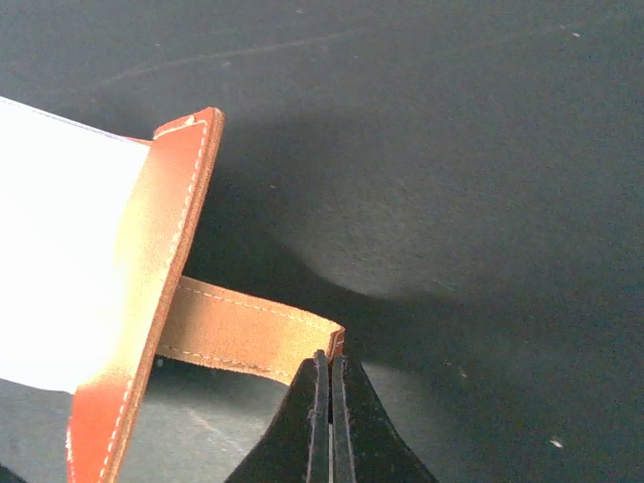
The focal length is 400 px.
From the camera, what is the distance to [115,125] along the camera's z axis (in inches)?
6.63

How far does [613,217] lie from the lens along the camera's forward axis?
11.2 cm

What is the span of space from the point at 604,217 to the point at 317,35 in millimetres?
115

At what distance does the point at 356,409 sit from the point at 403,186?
0.266 ft

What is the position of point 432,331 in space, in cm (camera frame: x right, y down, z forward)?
(3.5, 2.7, 12.2)

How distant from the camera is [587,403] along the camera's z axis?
108 mm

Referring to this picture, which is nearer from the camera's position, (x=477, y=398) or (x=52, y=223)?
(x=477, y=398)

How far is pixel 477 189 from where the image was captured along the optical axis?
0.124m

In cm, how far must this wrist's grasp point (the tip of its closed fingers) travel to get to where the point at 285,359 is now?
1.8

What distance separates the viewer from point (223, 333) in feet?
0.365

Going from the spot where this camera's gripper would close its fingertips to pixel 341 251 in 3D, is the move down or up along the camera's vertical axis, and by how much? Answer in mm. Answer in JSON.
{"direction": "up", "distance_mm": 30}

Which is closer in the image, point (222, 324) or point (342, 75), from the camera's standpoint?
point (222, 324)

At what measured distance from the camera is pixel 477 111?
0.418 feet

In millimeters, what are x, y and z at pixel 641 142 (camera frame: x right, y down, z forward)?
(94, -29, 113)

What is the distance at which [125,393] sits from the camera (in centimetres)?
8.9

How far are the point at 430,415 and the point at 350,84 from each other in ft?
0.373

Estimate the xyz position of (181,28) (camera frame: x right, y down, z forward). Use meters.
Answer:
(-0.058, -0.091, 0.166)

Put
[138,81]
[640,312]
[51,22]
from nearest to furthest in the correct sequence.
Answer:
[640,312], [138,81], [51,22]

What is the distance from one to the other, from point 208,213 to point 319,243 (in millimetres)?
45

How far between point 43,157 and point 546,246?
17.5 cm

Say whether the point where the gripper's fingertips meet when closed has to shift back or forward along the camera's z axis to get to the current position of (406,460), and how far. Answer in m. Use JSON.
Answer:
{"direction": "back", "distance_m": 0.042}

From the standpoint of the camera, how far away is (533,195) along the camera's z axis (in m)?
0.119

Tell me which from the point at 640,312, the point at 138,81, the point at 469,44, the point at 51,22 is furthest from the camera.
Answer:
the point at 51,22

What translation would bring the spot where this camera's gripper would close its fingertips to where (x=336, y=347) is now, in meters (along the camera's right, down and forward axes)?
(0.002, -0.006, 0.007)

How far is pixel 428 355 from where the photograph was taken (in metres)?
0.121

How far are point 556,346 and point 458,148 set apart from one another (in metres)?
0.066
